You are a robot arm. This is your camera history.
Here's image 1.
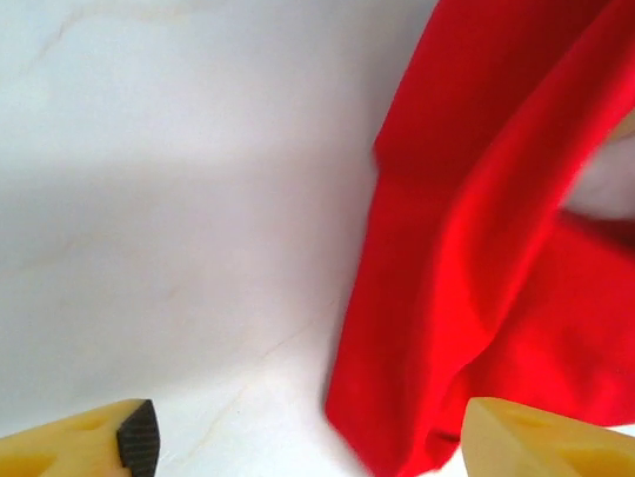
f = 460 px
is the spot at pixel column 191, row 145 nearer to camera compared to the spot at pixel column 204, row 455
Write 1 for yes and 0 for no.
0
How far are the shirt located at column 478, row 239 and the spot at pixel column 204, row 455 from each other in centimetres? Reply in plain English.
The estimated distance from the spot at pixel column 204, row 455 to the shirt located at column 478, row 239 is 12.6 centimeters.
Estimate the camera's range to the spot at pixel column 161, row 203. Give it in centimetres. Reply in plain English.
The camera is separated from the spot at pixel column 161, row 203 by 18.8 centimeters.
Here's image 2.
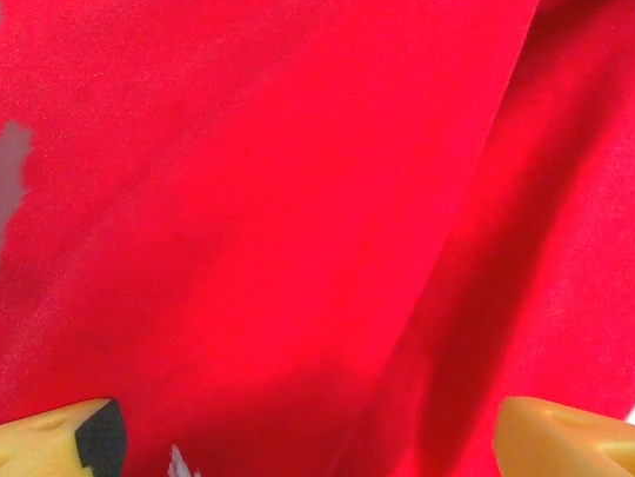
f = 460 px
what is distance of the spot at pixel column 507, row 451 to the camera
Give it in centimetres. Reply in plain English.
The picture puts the spot at pixel column 507, row 451 at a depth of 9.1 centimeters.
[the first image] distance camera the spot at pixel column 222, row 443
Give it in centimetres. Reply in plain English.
The picture puts the spot at pixel column 222, row 443 at a depth of 17.0 centimeters.
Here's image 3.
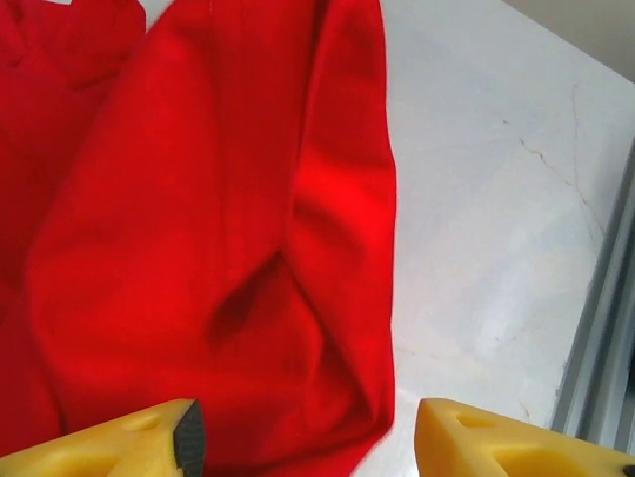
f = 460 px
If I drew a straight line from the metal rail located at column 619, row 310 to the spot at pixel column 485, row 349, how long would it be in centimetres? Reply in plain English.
distance from the metal rail located at column 619, row 310 to the spot at pixel column 485, row 349 is roughly 12.4 centimeters
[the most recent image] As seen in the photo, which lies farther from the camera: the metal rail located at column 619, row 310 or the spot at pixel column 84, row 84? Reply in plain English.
Out of the metal rail located at column 619, row 310 and the spot at pixel column 84, row 84, the one further from the camera is the metal rail located at column 619, row 310.
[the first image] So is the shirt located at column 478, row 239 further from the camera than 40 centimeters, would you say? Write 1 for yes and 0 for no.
0
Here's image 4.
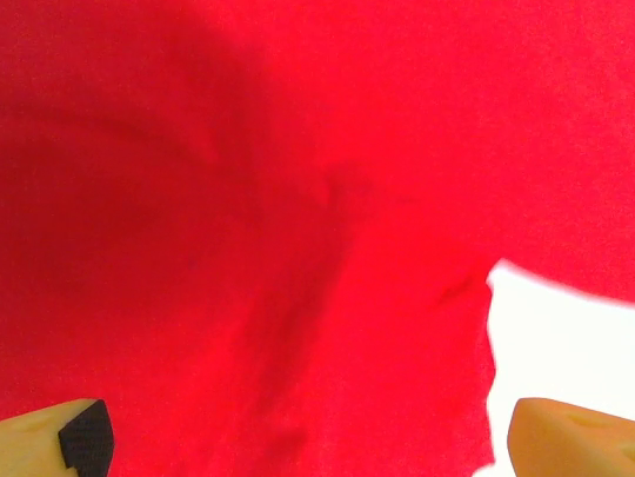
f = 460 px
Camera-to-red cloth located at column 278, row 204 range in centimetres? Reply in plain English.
Relative to the camera, the red cloth located at column 278, row 204 sits at a depth of 15.8 centimeters.
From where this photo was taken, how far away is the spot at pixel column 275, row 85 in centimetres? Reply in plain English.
In camera coordinates, the spot at pixel column 275, row 85 has a depth of 15.6 centimeters.
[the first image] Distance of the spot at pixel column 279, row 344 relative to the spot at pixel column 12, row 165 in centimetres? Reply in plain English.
As the crow flies, the spot at pixel column 12, row 165 to the spot at pixel column 279, row 344 is 12.4 centimeters.
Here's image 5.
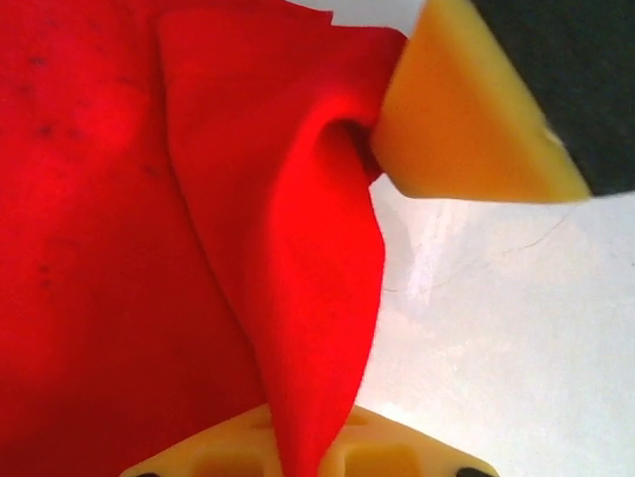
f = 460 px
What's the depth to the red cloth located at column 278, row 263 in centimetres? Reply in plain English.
Along the camera's viewing axis, the red cloth located at column 278, row 263 is 8.7 centimeters out.
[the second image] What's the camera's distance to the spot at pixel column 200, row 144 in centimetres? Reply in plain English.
The range from the camera to the spot at pixel column 200, row 144 is 13.9 centimeters.
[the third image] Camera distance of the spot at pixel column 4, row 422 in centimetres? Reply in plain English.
The estimated depth of the spot at pixel column 4, row 422 from the camera is 11.2 centimeters.
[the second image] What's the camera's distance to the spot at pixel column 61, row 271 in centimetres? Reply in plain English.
The range from the camera to the spot at pixel column 61, row 271 is 12.7 centimeters.
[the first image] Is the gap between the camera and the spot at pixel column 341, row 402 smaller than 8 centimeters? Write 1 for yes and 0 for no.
0
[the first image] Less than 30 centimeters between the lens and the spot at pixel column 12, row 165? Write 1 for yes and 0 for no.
1
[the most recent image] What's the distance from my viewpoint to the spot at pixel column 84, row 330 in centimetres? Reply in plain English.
In camera coordinates, the spot at pixel column 84, row 330 has a depth of 9.0 centimeters.
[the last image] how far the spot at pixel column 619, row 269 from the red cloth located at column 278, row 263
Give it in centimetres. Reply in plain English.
The distance of the spot at pixel column 619, row 269 from the red cloth located at column 278, row 263 is about 15.4 centimeters.
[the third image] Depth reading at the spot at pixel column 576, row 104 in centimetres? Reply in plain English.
From the lens, the spot at pixel column 576, row 104 is about 44.8 centimeters away.
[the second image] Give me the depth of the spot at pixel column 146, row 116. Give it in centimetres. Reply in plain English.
The spot at pixel column 146, row 116 lies at roughly 14.2 centimeters from the camera.
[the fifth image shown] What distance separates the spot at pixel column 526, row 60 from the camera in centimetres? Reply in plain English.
The spot at pixel column 526, row 60 lies at roughly 5.7 centimeters from the camera.
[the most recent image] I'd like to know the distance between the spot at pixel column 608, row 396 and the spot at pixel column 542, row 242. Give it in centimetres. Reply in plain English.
The distance of the spot at pixel column 608, row 396 from the spot at pixel column 542, row 242 is about 5.4 centimeters.
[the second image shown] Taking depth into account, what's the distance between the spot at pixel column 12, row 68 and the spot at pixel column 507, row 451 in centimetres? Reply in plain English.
The estimated distance from the spot at pixel column 507, row 451 to the spot at pixel column 12, row 68 is 17.0 centimeters.
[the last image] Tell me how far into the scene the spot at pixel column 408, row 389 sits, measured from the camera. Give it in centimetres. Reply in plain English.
Relative to the camera, the spot at pixel column 408, row 389 sits at a depth of 11.8 centimeters.
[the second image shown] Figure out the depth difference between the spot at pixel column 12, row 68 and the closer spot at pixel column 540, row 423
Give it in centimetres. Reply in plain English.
With the spot at pixel column 540, row 423 set to zero depth, the spot at pixel column 12, row 68 sits at 6.2 centimeters.
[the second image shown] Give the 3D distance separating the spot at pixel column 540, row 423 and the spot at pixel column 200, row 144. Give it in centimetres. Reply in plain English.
A straight line from the spot at pixel column 540, row 423 to the spot at pixel column 200, row 144 would be 11.3 centimeters long.
